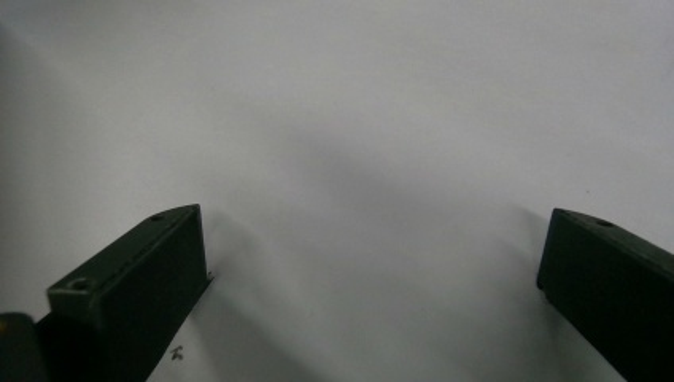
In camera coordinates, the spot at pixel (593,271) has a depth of 6.8 cm.
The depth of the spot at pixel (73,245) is 8.9 cm.
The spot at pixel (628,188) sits 9.7 cm from the camera.
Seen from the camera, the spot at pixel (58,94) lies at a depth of 11.3 cm.
